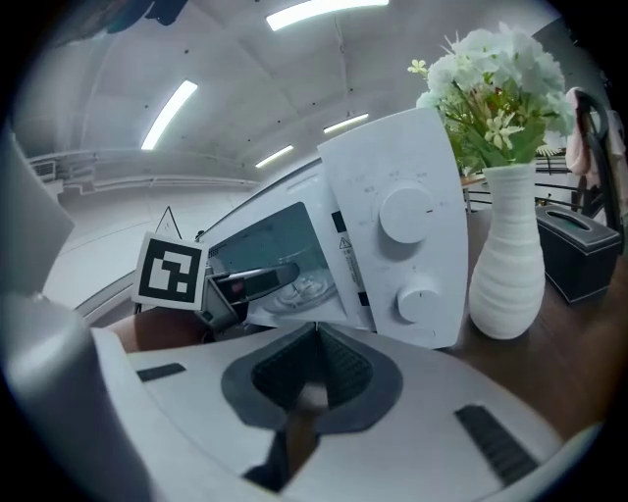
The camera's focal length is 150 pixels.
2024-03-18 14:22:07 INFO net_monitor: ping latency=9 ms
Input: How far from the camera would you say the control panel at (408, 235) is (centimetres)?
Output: 9.1 cm
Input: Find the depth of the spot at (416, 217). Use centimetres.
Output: 8.6 cm
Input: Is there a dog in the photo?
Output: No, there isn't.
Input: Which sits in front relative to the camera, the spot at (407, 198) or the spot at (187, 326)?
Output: the spot at (407, 198)
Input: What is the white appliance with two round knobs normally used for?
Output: It is a microwave, normally used for heating food and drinks.
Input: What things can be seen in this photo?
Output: A microwave, a vase of flowers, a dark box, a black-and-white square marker, gripper jaws and ceiling lights
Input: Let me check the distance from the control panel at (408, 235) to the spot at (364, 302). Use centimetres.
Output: 12.0 cm
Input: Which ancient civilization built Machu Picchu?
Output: Machu Picchu was built by the Inca.
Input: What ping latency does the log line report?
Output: 9 ms
